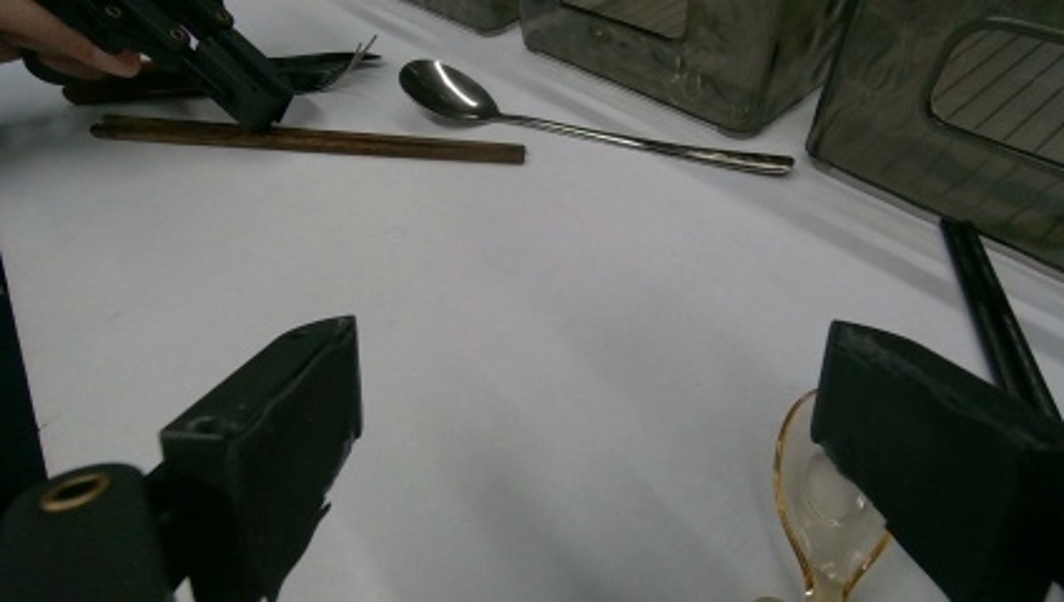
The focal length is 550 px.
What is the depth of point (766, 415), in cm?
14.8
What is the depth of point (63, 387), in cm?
19.0
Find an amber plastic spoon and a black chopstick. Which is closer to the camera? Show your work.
Amber plastic spoon: at (819, 502), depth ≈ 13.2 cm
Black chopstick: at (992, 312), depth ≈ 15.6 cm
Comparison: 13.2 < 15.6
Closer: amber plastic spoon
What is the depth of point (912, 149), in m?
0.176
